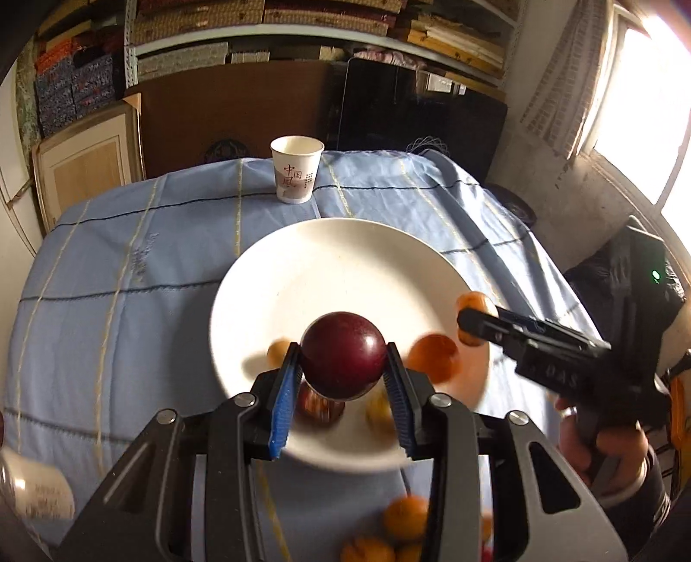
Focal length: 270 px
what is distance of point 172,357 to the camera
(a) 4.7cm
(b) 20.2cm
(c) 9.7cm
b

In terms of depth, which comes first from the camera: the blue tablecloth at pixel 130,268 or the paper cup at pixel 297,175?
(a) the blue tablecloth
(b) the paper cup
a

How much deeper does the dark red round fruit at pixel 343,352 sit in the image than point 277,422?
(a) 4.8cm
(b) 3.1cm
b

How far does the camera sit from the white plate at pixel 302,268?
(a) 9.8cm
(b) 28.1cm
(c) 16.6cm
b

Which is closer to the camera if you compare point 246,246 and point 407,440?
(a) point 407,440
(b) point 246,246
a

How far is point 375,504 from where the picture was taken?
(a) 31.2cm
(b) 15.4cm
b

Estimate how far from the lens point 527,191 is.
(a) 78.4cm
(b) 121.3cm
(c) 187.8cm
b

